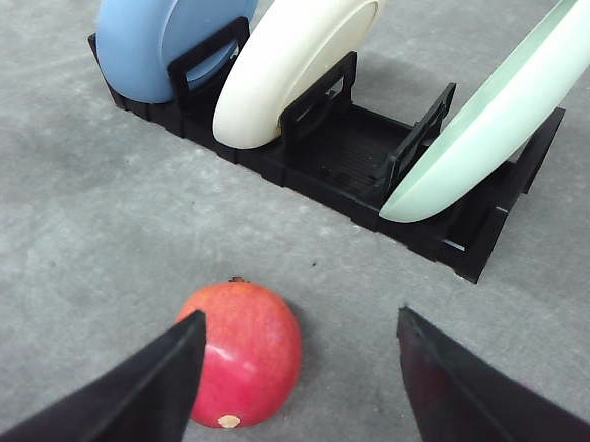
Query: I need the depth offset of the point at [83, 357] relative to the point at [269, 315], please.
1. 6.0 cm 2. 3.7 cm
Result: 1
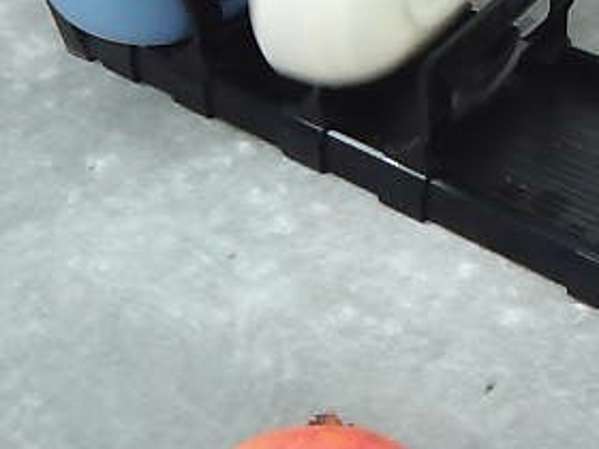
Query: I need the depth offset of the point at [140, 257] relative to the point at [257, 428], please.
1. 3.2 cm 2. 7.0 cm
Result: 2
